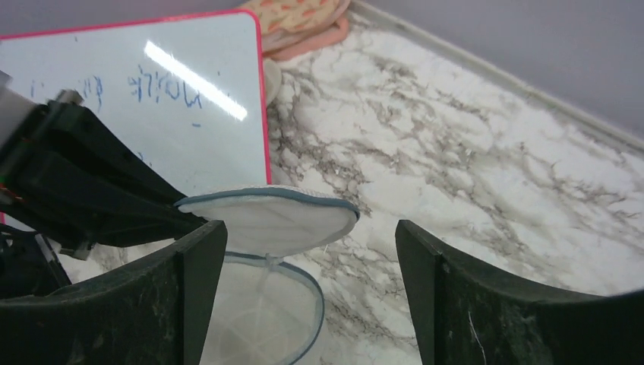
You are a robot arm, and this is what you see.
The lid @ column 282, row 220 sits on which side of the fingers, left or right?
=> Left
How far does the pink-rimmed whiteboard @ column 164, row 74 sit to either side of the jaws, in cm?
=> 21.9 cm left
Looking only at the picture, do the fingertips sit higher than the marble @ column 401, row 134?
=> No
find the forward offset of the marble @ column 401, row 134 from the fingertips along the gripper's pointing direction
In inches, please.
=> 12.7 in
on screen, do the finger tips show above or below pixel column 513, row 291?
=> Above
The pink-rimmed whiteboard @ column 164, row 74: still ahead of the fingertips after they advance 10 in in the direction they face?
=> Yes
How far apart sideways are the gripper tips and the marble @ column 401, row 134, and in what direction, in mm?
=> 136 mm right
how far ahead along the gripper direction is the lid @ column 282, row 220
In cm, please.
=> 5.4 cm
